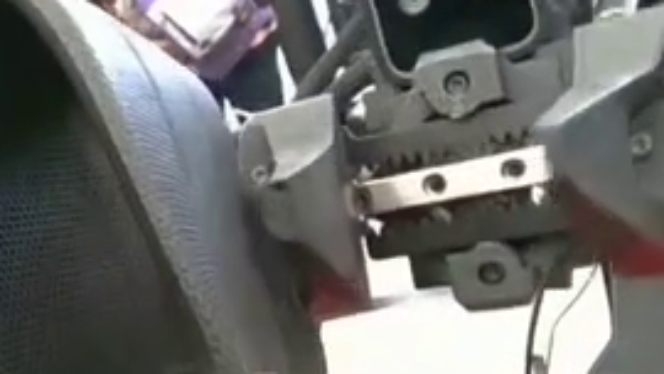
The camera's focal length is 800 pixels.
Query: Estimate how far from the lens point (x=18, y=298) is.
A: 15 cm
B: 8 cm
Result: A
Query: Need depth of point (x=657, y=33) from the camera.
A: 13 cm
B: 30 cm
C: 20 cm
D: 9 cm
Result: C
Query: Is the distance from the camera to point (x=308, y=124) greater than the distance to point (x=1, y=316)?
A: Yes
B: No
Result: A
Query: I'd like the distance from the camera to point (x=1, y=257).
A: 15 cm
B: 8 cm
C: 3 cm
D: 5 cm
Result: A
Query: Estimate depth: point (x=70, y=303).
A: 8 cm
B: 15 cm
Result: B
